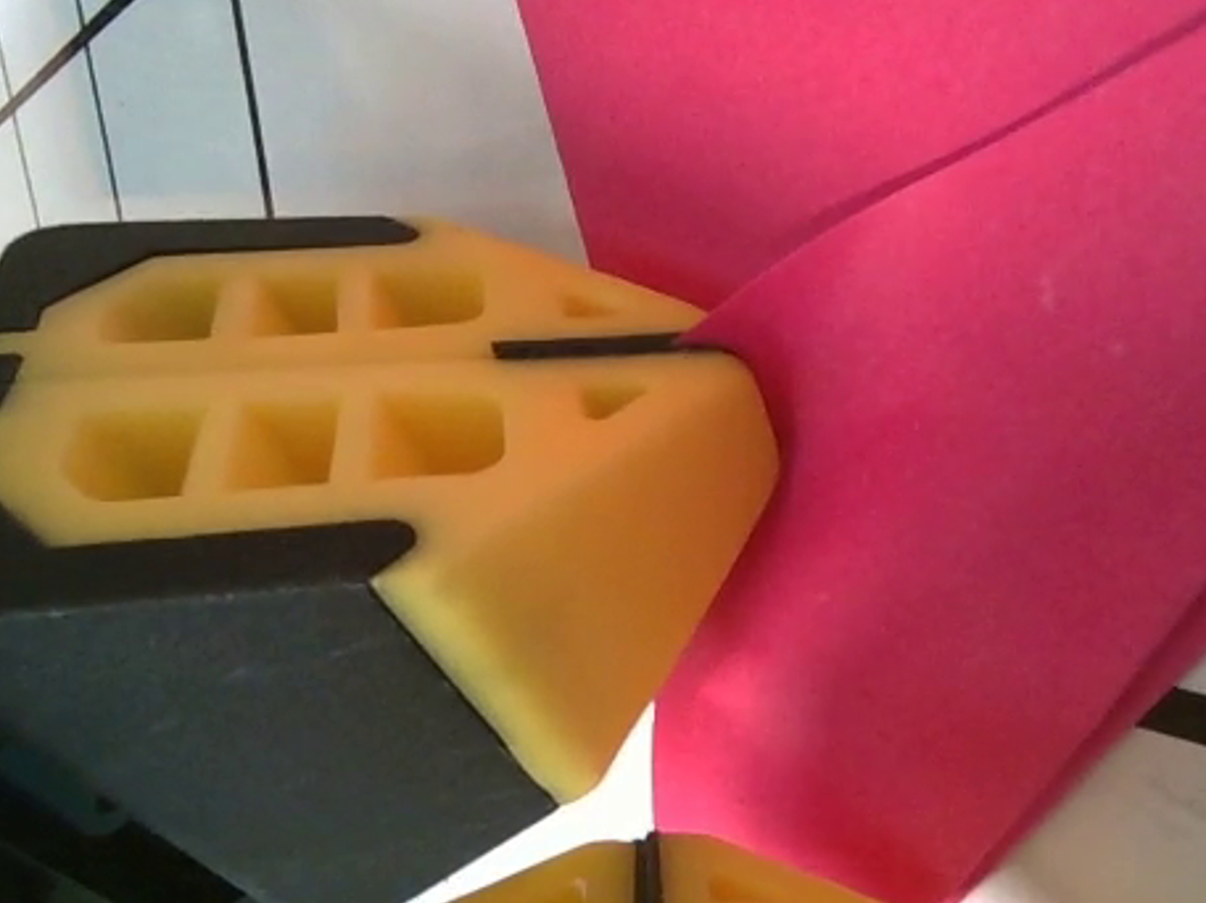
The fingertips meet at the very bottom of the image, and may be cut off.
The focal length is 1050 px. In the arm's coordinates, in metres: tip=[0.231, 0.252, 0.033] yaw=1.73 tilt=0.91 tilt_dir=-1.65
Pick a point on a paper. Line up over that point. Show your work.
Paper: pixel (1051, 392)
Where the gripper would land: (822, 803)
Offset right in the picture ≈ 0.021 m
Offset up in the picture ≈ 0.045 m
Picture right, in the arm's axes = (cos(yaw), sin(yaw)) = (cos(1.73), sin(1.73)) = (-0.159, 0.987)
Picture up, in the arm's axes = (-sin(yaw), cos(yaw)) = (-0.987, -0.159)
Move = offset right × picture right + offset up × picture up = 0.021 × (-0.159, 0.987) + 0.045 × (-0.987, -0.159) = (-0.048, 0.014) m
New position = tip + move = (0.231, 0.252) + (-0.048, 0.014) = (0.183, 0.266) m
Distance to move = √((-0.048)² + 0.014²) = 0.050 m
Lined up before moving (within 0.02 m)? 0.050 ≥ 0.02, so no
